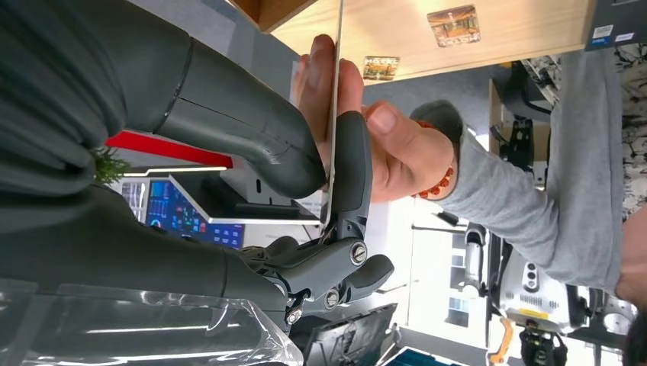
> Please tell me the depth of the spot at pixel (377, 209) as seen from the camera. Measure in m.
5.62 m
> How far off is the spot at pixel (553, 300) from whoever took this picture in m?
1.47 m
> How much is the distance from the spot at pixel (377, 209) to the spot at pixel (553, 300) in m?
4.15 m
